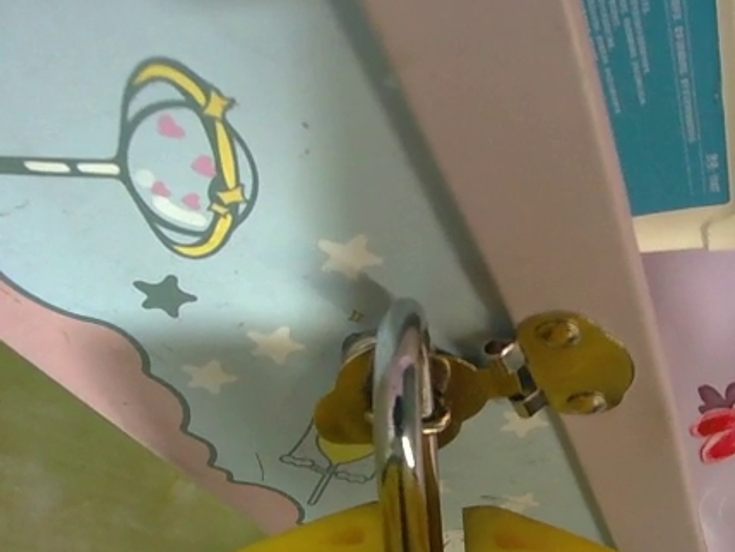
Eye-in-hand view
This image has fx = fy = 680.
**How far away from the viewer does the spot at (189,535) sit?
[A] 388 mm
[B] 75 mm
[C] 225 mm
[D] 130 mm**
[D] 130 mm

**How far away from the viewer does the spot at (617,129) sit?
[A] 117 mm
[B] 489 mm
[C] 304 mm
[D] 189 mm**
[C] 304 mm

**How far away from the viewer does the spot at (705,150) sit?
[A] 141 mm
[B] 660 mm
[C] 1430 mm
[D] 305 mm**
[D] 305 mm

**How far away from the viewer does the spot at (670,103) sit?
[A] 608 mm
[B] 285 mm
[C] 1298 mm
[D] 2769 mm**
[B] 285 mm

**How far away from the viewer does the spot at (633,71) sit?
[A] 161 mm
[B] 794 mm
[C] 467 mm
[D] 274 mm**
[D] 274 mm

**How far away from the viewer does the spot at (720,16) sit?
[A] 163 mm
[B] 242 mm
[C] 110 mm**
[B] 242 mm

